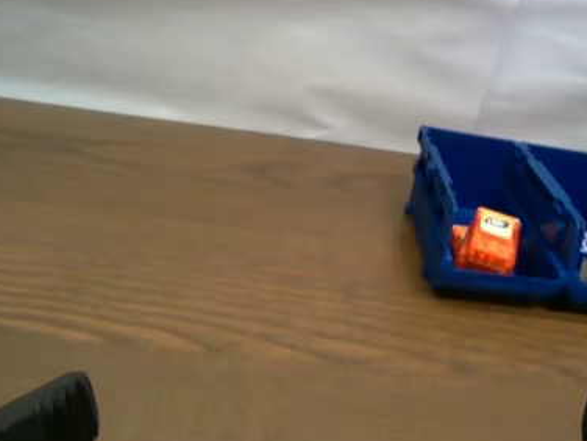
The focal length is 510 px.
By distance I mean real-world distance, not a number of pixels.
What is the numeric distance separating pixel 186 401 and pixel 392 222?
0.864 feet

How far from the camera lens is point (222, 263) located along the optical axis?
0.397 metres

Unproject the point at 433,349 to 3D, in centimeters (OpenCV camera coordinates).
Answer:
(9.7, 8.9, 34.2)

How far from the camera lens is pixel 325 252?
42.4 centimetres

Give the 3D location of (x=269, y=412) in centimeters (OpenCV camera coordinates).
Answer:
(-1.3, 10.8, 28.8)

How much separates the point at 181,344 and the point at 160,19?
375 millimetres

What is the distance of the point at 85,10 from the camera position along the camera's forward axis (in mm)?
546

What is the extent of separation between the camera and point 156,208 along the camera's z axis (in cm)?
45.2

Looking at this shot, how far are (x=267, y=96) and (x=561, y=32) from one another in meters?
0.332

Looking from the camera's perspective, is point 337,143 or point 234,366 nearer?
point 234,366

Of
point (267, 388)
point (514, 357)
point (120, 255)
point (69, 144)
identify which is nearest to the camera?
point (267, 388)

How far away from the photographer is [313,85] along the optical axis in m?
0.576

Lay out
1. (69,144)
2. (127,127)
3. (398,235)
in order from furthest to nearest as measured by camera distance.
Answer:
1. (127,127)
2. (69,144)
3. (398,235)

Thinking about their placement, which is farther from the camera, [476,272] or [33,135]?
[33,135]

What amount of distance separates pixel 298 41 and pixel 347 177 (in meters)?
0.157

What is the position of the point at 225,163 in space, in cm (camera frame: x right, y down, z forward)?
(-6.9, -6.0, 53.6)

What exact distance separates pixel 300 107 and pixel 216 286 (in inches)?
11.42

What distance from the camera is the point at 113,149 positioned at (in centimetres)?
53.3

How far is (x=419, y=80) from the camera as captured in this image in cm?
56.4

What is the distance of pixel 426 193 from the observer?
0.427 m

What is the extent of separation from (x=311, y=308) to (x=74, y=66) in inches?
16.13

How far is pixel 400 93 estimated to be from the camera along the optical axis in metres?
0.573

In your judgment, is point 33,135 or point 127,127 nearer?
point 33,135
